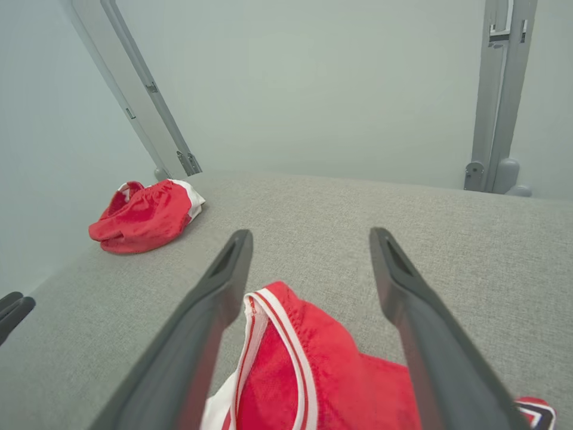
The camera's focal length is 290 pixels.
What's the depth to the garment near (300, 358)?
(a) 81 centimetres (b) 41 centimetres (c) 160 centimetres (d) 21 centimetres
d

For this photo, is pixel (92, 310) or pixel (459, 340) closer to the camera?
(a) pixel (92, 310) (b) pixel (459, 340)
b

Which sits closer to the camera, pixel (172, 337) or pixel (26, 402), in this frame?
(a) pixel (26, 402) (b) pixel (172, 337)
b

How far do you reckon the garment near (300, 358) is from pixel (92, 310)?
(a) 33 centimetres (b) 12 centimetres (c) 19 centimetres
a

Of the two, pixel (146, 110) and pixel (314, 189), which is closest to the camera?
(a) pixel (314, 189) (b) pixel (146, 110)
a

Can you tell how far pixel (199, 329) is from the camera?
(a) 7 centimetres (b) 5 centimetres
a

